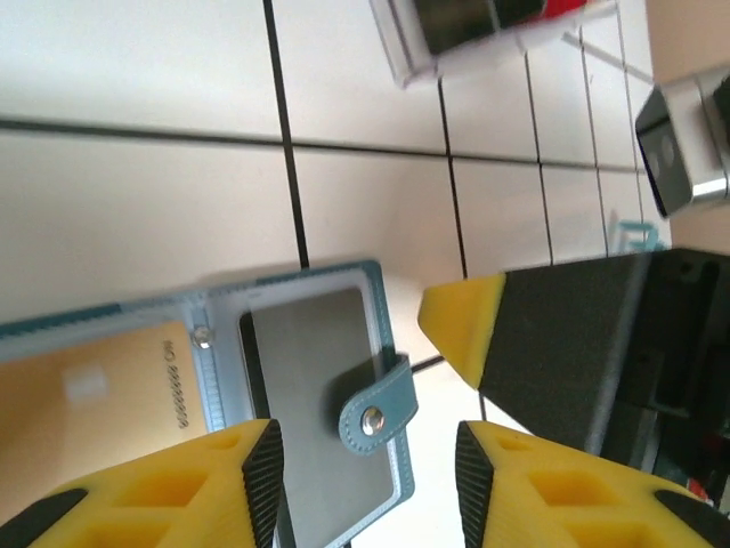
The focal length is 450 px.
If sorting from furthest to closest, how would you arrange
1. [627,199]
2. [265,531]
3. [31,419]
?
[627,199] > [31,419] > [265,531]

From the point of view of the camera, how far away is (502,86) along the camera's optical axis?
10.91 inches

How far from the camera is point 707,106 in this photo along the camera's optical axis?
0.14 meters

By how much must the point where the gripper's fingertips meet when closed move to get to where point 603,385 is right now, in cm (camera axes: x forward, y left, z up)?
(2.5, -6.3, 0.5)

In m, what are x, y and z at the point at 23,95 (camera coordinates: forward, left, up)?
(0.116, 0.088, 0.047)

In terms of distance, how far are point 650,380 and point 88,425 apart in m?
0.15

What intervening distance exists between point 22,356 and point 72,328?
0.01 m

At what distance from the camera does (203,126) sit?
0.486ft

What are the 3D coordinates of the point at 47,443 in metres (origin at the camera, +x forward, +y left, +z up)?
(0.112, 0.079, -0.042)

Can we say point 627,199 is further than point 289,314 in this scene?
Yes

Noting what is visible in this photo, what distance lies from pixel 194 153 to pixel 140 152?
0.02 m

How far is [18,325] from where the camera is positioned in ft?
0.37

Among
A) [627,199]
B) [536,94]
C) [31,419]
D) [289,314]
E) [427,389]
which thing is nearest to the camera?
[31,419]

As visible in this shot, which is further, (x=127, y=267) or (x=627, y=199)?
(x=627, y=199)

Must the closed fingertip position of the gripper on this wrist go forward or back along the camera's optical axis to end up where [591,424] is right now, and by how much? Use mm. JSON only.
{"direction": "forward", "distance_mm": 26}

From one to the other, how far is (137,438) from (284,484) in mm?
50

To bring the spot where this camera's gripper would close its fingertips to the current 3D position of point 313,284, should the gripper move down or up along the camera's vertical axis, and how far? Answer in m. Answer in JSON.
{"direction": "up", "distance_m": 0.031}

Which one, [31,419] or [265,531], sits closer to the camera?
[265,531]

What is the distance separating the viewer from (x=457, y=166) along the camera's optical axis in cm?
24.0

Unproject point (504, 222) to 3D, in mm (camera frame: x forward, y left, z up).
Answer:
(268, -84, 32)

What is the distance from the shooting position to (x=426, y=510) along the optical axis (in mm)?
207

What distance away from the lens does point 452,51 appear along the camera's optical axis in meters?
0.21

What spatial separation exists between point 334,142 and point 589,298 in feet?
0.38

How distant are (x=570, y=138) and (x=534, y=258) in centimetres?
11.6

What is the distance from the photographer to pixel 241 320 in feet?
0.48

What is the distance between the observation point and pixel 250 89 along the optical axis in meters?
0.16

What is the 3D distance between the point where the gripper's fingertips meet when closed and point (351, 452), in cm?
8.2
